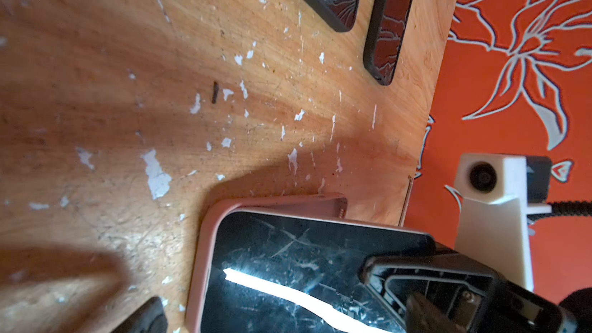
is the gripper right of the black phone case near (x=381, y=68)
No.

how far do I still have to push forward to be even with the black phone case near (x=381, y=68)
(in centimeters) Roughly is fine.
20 centimeters.

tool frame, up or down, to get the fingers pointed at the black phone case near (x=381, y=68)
Up.

